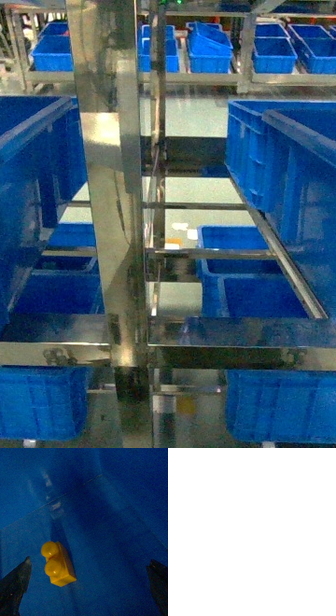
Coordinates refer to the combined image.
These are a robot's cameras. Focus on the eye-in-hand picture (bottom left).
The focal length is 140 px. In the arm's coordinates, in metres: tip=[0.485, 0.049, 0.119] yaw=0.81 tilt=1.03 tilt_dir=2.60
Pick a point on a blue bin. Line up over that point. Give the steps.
Blue bin: at (118, 553)
Where the gripper would land: (113, 587)
Gap right in the image ≈ 0.016 m
Gap up in the image ≈ 0.056 m
Image right, in the arm's axes = (cos(yaw), sin(yaw)) = (cos(0.81), sin(0.81)) = (0.689, 0.724)
Image up, in the arm's axes = (-sin(yaw), cos(yaw)) = (-0.724, 0.689)
Move = gap right × image right + gap up × image up = 0.016 × (0.689, 0.724) + 0.056 × (-0.724, 0.689) = (-0.030, 0.050) m
Target = tip + move = (0.485, 0.049) + (-0.030, 0.050) = (0.455, 0.099) m
Length of the move = √((-0.030)² + 0.050²) = 0.058 m
Lined up before the move (within 0.02 m)? 0.058 ≥ 0.02, so no
